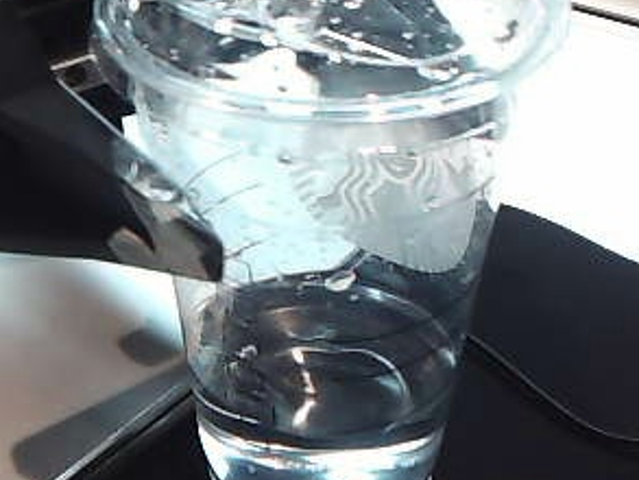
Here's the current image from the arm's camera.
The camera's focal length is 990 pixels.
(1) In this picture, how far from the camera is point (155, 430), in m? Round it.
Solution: I'd estimate 0.28 m.
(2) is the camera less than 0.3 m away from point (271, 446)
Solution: Yes.
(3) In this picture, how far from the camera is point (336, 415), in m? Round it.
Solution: Estimated at 0.23 m.
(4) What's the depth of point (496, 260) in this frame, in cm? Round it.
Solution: I'd estimate 37 cm.
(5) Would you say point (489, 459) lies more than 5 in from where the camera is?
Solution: Yes.
